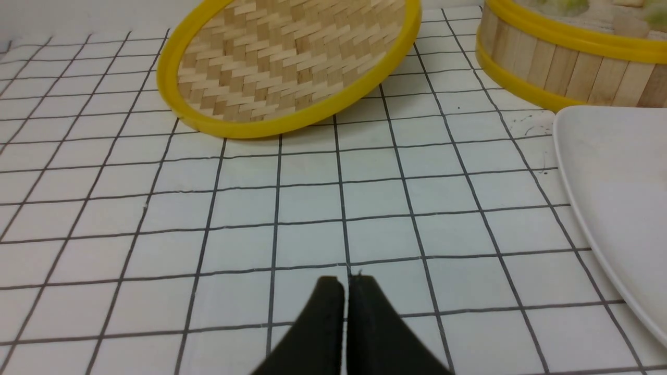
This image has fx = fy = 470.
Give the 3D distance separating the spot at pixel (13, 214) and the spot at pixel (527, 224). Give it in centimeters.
34.3 cm.

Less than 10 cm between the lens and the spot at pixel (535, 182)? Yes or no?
No.

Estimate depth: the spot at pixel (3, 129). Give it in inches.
15.7 in.

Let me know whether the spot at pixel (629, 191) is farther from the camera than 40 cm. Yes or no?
No.

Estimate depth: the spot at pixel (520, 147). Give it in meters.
0.365 m.

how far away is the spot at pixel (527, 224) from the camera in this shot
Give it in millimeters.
304 mm.

